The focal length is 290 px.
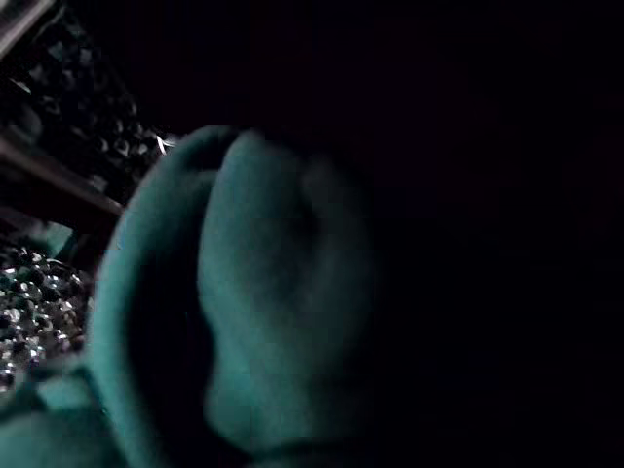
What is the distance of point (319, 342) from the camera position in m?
0.043

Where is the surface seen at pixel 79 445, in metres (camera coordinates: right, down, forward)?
(-0.035, 0.029, 0.043)

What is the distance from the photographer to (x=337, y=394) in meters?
0.044

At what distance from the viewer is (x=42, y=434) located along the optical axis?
0.141 ft

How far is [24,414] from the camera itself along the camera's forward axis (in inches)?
1.78

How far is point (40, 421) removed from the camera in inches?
1.75

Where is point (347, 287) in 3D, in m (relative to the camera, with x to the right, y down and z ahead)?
(0.004, 0.007, 0.045)

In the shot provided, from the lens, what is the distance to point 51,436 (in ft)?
0.140

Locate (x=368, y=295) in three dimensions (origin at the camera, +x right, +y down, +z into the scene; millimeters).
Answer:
(7, 8, 45)

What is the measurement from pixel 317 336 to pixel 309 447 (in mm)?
16

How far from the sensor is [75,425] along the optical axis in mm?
44

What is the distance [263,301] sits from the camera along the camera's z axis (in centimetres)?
4.4

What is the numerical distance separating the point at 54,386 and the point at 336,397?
4.6cm

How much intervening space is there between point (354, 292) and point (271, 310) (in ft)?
0.042

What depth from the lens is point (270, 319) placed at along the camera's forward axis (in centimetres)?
4.3

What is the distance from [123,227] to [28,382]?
0.033 metres

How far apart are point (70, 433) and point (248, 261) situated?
0.037 meters
